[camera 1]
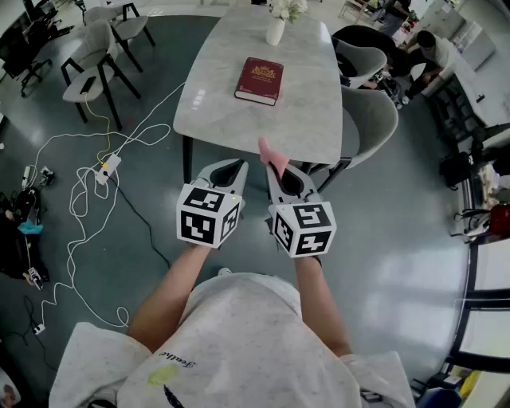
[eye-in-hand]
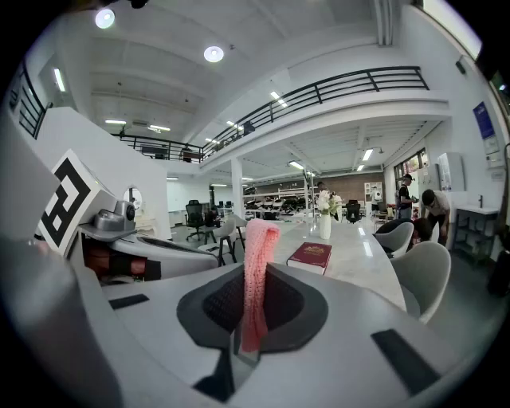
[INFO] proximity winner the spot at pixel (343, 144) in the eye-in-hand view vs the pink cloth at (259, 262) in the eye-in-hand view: the pink cloth at (259, 262) in the eye-in-hand view
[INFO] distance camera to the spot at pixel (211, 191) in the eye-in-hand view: 538 cm
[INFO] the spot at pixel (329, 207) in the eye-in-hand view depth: 68 cm
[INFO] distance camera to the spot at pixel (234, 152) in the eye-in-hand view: 357 cm
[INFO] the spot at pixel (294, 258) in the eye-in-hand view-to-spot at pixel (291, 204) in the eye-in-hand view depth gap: 234 cm
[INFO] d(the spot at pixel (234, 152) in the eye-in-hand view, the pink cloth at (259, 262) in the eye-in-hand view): 391 cm
